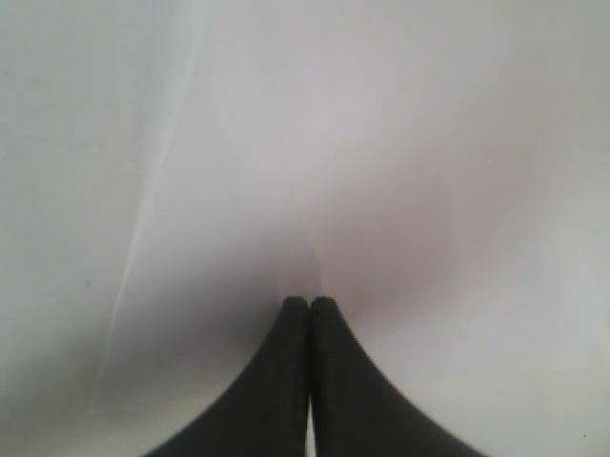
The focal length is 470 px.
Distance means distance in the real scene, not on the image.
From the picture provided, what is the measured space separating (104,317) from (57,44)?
54mm

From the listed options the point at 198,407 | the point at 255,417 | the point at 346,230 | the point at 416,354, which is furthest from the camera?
the point at 416,354

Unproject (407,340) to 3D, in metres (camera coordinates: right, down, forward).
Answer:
(0.036, 0.046, 0.163)

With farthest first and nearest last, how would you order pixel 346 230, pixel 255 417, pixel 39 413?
pixel 346 230 > pixel 39 413 > pixel 255 417

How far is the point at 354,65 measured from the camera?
0.130m

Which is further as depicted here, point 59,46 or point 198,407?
point 198,407

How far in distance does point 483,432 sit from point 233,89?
0.605ft

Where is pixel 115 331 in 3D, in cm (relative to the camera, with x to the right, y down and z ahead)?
(-4.0, 2.6, 10.0)

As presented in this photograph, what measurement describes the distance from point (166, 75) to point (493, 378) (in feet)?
0.603

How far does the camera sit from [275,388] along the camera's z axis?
0.251ft

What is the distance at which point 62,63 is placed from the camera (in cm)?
8.7

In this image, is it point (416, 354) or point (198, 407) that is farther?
point (416, 354)

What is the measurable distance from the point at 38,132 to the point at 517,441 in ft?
0.800

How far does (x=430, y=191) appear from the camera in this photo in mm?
160

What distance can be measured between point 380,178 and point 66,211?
0.287ft

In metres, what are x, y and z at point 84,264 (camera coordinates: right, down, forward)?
(-0.044, 0.011, 0.094)

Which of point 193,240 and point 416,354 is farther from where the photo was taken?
point 416,354

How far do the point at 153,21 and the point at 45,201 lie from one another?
0.041m

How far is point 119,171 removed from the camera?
0.315 feet

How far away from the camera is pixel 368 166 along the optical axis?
0.140 metres

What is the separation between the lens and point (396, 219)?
0.151 metres

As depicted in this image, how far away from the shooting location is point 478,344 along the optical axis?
19.4cm

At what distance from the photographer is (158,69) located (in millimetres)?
98
